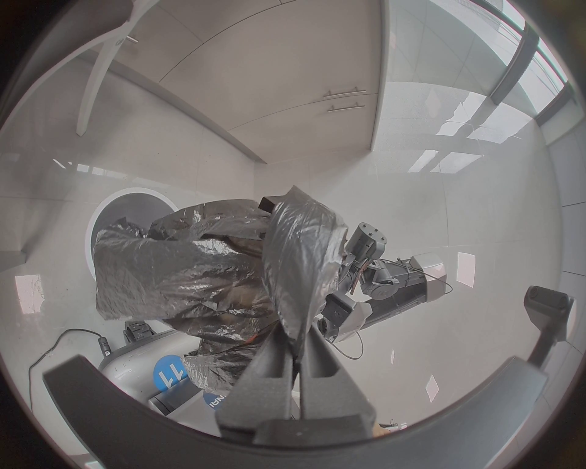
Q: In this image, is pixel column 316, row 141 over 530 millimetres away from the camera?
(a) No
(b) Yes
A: (b) Yes
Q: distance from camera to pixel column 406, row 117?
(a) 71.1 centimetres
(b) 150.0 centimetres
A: (a) 71.1 centimetres
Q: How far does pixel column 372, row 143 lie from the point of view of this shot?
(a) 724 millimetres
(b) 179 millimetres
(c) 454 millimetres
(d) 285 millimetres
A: (a) 724 millimetres
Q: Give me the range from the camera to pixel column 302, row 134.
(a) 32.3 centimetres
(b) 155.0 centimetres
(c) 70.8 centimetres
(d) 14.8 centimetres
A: (c) 70.8 centimetres
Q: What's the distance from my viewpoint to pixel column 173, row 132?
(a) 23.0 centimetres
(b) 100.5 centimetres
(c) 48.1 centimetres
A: (c) 48.1 centimetres
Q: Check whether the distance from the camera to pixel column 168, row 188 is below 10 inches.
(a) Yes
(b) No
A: (b) No
